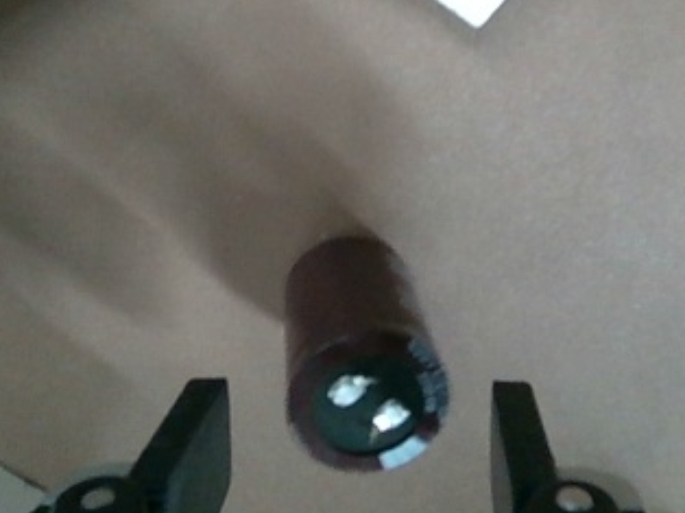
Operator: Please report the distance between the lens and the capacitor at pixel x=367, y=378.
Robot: About 146 millimetres from the camera.
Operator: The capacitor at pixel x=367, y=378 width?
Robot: roughly 27 millimetres
